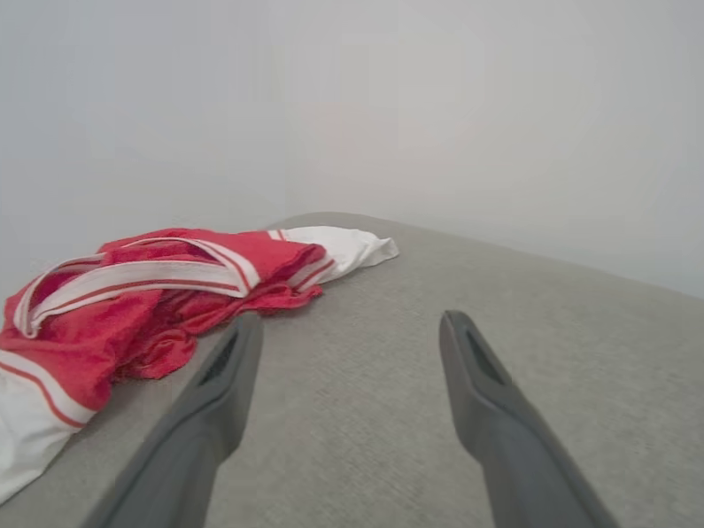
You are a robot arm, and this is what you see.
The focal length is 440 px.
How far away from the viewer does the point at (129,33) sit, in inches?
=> 25 inches.
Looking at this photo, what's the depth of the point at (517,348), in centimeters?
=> 29 centimeters.
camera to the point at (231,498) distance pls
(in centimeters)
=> 23 centimeters.
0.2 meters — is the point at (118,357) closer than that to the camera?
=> No.
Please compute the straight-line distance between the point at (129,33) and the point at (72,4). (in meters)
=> 0.08 meters.
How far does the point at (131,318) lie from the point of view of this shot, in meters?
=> 0.30 meters.
